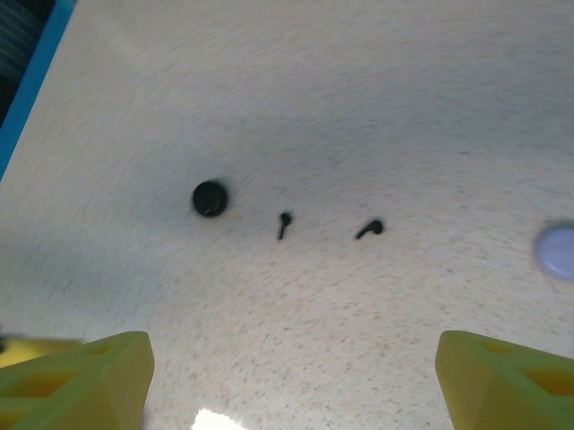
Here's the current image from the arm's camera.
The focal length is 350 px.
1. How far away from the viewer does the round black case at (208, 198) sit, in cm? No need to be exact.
44 centimetres
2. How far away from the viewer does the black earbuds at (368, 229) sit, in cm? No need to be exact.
38 centimetres
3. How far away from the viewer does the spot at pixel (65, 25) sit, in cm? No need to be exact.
67 centimetres
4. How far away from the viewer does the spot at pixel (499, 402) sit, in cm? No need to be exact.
7 centimetres
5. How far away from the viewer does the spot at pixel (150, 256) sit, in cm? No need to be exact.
46 centimetres
